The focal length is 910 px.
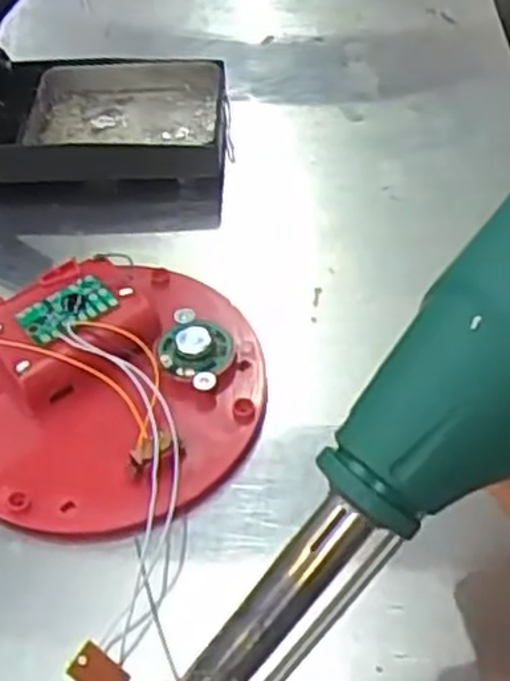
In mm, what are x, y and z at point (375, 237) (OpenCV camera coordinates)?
(53, -46, 403)

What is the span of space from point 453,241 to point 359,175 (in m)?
0.061

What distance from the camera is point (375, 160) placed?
1.436ft

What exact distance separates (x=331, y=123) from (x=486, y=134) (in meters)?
0.079

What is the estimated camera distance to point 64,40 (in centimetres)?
60.2

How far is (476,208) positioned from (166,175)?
0.474 feet

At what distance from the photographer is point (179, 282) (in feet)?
1.257

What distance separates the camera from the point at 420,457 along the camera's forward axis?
0.193 metres

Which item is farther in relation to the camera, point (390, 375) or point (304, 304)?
point (304, 304)

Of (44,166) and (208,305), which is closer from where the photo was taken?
(208,305)

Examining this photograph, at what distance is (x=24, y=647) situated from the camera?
28.8 centimetres

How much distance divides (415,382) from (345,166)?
0.256 m

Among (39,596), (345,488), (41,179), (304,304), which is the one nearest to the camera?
(345,488)

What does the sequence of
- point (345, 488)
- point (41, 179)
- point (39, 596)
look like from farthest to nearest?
point (41, 179), point (39, 596), point (345, 488)

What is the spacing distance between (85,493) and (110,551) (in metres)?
0.023

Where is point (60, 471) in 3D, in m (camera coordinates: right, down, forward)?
(-0.068, 0.046, 0.322)

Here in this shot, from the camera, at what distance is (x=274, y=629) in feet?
0.678

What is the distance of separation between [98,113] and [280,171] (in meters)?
0.101

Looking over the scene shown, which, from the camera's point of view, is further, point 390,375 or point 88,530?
point 88,530

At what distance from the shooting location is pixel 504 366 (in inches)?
7.48

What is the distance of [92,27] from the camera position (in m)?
0.591

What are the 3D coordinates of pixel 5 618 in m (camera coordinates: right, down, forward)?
(-0.079, 0.088, 0.295)

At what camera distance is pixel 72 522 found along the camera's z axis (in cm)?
31.0
